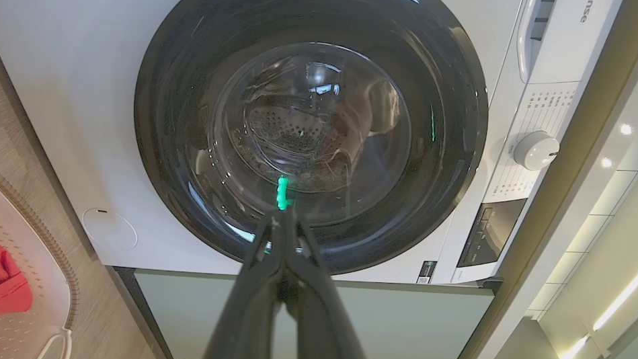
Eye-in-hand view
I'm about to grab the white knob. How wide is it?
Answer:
My estimate is 4.9 cm.
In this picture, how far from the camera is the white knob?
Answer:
I'd say 42.2 cm.
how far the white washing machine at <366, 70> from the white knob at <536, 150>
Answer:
About 24.7 cm, straight-line.
